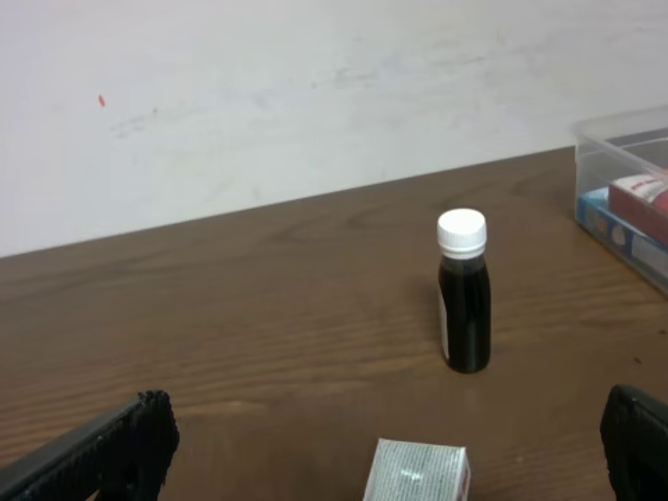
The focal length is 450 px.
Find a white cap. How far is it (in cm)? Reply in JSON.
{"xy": [462, 221], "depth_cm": 27.8}
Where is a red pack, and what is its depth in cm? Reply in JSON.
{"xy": [647, 202], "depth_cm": 35.8}
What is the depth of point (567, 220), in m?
0.479
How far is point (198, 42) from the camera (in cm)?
51.0
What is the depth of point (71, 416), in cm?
33.5
